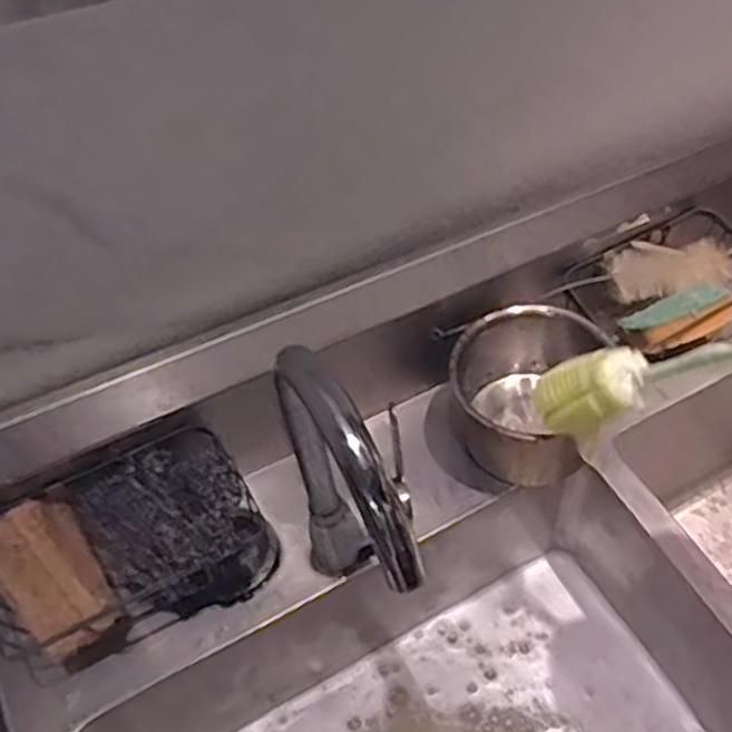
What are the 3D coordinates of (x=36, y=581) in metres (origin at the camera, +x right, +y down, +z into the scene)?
(-0.237, 0.161, 0.647)

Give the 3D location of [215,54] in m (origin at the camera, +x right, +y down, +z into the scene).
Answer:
(-0.097, -0.211, 0.594)

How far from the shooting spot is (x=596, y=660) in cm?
85.9

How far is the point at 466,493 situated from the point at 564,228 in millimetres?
286

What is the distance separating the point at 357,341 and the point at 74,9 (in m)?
0.37

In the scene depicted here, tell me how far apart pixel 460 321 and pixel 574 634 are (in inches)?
15.10

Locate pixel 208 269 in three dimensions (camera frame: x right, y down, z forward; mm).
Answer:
(-119, -75, 685)

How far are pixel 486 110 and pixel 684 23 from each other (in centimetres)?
25.1

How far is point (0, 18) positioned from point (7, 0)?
0.01 meters

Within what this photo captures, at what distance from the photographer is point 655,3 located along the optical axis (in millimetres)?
774

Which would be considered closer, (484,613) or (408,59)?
(408,59)

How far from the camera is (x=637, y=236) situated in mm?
835

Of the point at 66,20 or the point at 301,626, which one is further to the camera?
the point at 301,626

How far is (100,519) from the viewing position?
698 mm

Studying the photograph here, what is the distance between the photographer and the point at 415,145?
0.74 meters

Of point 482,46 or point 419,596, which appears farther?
point 419,596

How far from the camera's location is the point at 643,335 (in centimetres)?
79.1

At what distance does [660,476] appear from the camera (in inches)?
44.00

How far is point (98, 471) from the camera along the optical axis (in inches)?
28.27

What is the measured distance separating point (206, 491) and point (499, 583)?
1.407 feet

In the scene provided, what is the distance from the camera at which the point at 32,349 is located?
2.156 ft

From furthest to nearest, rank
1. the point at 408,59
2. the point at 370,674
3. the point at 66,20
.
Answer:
the point at 370,674
the point at 408,59
the point at 66,20

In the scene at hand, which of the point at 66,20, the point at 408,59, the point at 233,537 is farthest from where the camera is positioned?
the point at 408,59
